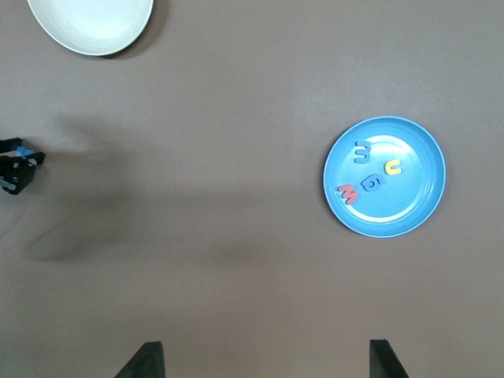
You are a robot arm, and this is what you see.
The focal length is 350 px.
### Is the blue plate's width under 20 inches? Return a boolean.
True

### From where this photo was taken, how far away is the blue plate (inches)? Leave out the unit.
23.1

